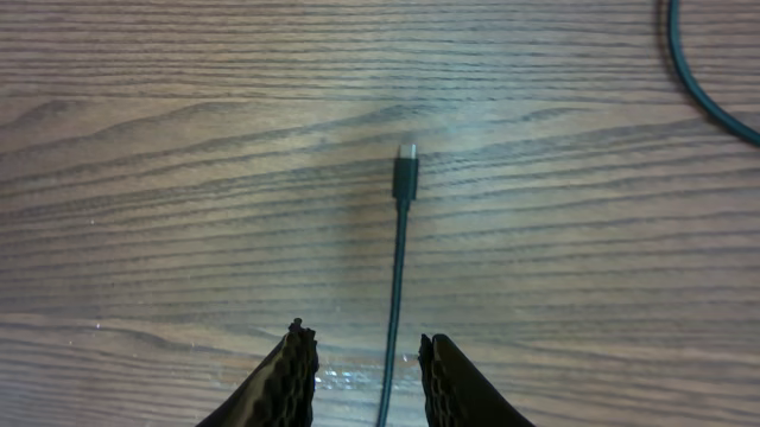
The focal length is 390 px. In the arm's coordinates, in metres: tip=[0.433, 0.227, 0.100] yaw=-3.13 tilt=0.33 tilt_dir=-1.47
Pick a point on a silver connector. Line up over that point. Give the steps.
Silver connector: pixel (407, 150)
Going straight down, the gripper lands at: (383, 258)
Offset right in the picture ≈ 0.012 m
Offset up in the picture ≈ 0.055 m
Picture right, in the arm's axes = (cos(yaw), sin(yaw)) = (cos(-3.13), sin(-3.13)) = (-1.000, -0.012)
Picture up, in the arm's axes = (-sin(yaw), cos(yaw)) = (0.012, -1.000)
Move = offset right × picture right + offset up × picture up = 0.012 × (-1.000, -0.012) + 0.055 × (0.012, -1.000) = (-0.011, -0.055) m
New position = tip + move = (0.433, 0.227) + (-0.011, -0.055) = (0.422, 0.172) m
Length of the move = √((-0.011)² + (-0.055)²) = 0.056 m
Lined up already (within 0.02 m)? 0.056 ≥ 0.02, so no
